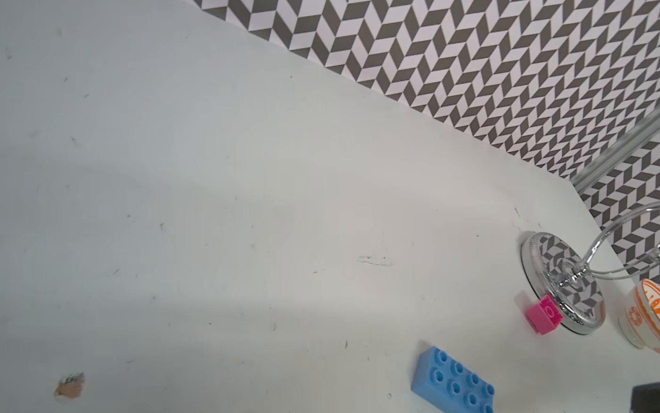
So how far away from us is the point at column 570, row 118 in this picture? Round it.
58 cm
So how far away from us is the point at column 272, row 312 in this picture? Round it.
22 cm
So how far away from us is the point at column 279, row 313 in this picture? Round it.
22 cm
